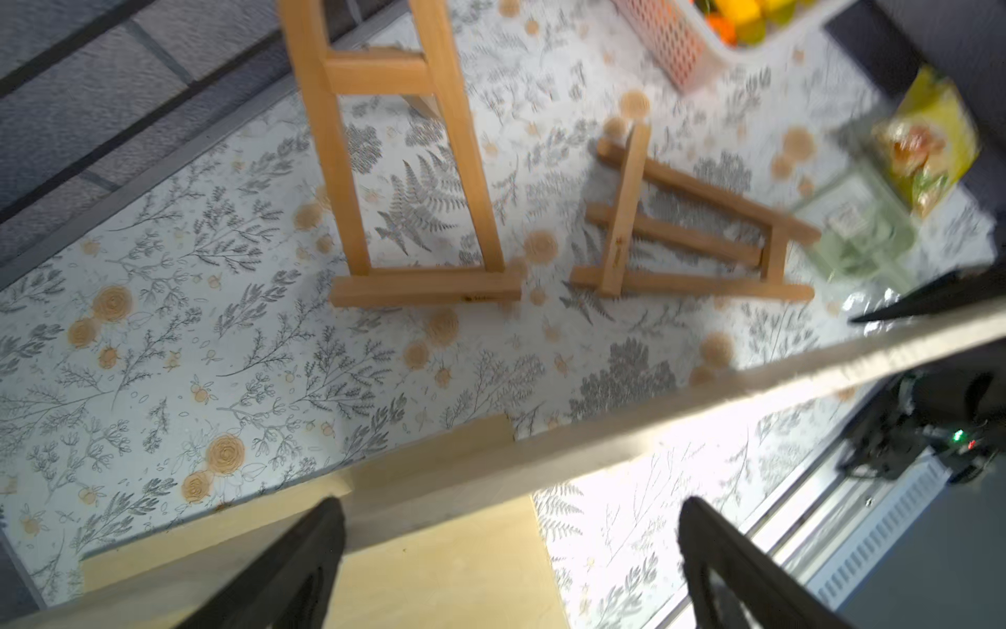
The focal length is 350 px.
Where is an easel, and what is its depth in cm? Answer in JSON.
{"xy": [379, 71], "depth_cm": 21.7}
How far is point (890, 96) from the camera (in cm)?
48.2
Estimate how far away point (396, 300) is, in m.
0.360
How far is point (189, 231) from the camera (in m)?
0.411
